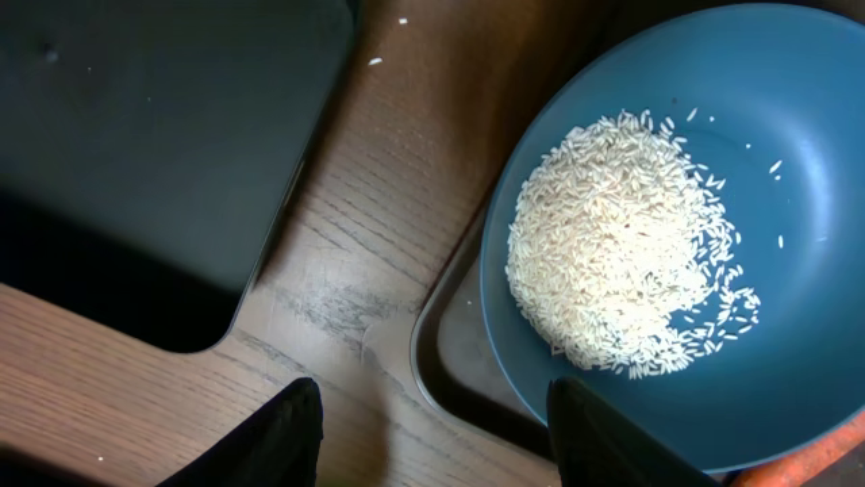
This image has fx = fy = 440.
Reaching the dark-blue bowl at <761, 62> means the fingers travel 14.0 cm right, 6.0 cm up and 13.0 cm forward.
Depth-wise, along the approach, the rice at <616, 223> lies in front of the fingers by 12.7 cm.
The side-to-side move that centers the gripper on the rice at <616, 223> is 8.9 cm right.
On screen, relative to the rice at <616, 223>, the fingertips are lower.
